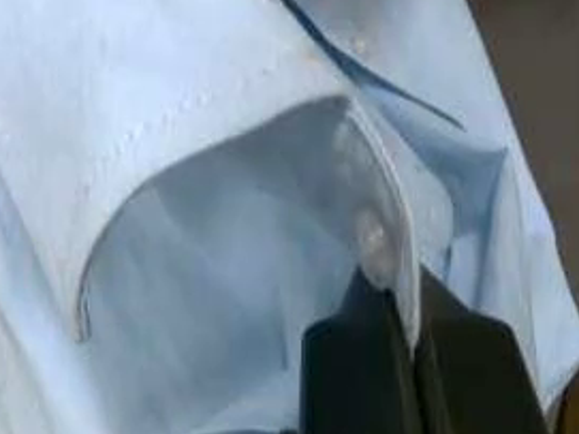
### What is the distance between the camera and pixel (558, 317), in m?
roughly 0.287 m

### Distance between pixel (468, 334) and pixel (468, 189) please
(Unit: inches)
roughly 7.3 in

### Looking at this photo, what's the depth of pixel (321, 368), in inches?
roughly 4.6 in

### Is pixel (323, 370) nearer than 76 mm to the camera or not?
no

